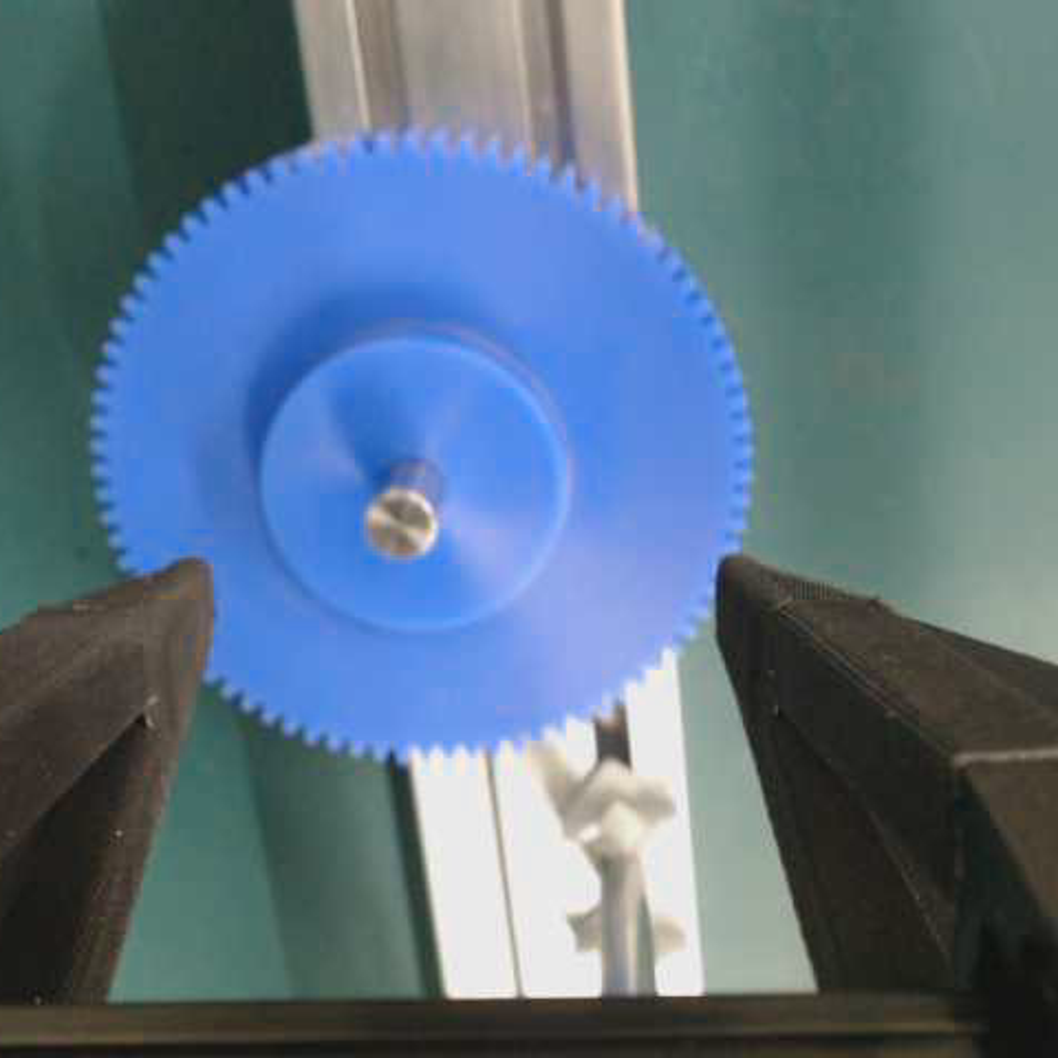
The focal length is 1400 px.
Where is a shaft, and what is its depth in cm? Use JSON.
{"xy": [624, 948], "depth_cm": 28.9}
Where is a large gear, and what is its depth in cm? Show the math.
Pixel: (488, 287)
Opposite edges: (229, 188), (618, 695)
Span in pixels = √((618 − 229)² + (695 − 188)²) = 639 px
Actual span ≈ 12.0 cm
Distance = focal length × actual span ÷ span in pixels = 1400 × 12.0 ÷ 639 = 26.3 cm
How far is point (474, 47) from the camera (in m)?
0.257
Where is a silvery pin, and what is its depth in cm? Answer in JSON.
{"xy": [404, 521], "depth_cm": 23.3}
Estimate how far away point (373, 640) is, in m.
0.270
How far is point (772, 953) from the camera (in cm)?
35.7
